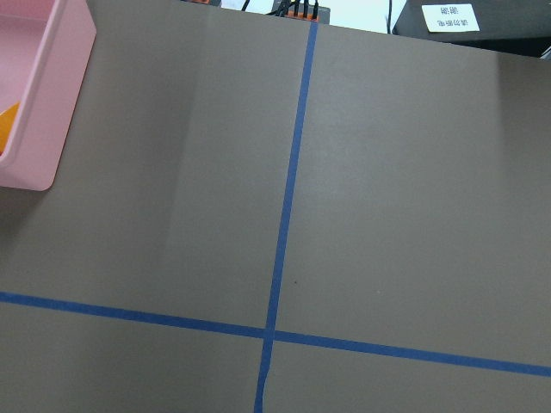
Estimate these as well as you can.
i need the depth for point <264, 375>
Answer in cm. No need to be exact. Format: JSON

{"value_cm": 40}

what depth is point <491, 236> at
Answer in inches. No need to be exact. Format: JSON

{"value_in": 18}

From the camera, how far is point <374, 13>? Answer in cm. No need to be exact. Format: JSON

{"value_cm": 68}

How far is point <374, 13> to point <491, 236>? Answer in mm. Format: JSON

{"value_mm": 432}

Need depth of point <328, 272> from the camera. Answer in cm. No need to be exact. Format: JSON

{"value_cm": 44}

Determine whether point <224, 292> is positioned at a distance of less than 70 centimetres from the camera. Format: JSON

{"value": true}

